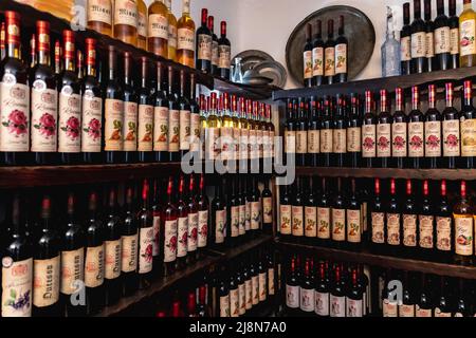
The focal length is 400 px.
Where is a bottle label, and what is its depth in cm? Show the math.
Location: (43, 117)
Edge pixels: (42, 80), (44, 151)
Span in pixels = sqrt((44 - 42)^2 + (151 - 80)^2) = 71 px
Actual span: about 15.2 cm
Distance from the camera = focal length * actual span / span in pixels = 400 * 15.2 / 71 = 85.6 cm
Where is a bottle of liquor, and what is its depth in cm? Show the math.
Location: (43, 100)
Edge pixels: (41, 21), (44, 164)
Span in pixels = sqrt((44 - 41)^2 + (164 - 21)^2) = 143 px
Actual span: about 30.6 cm
Distance from the camera = focal length * actual span / span in pixels = 400 * 30.6 / 143 = 85.6 cm
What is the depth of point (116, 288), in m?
1.043
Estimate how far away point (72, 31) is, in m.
0.908
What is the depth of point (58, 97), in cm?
89.4
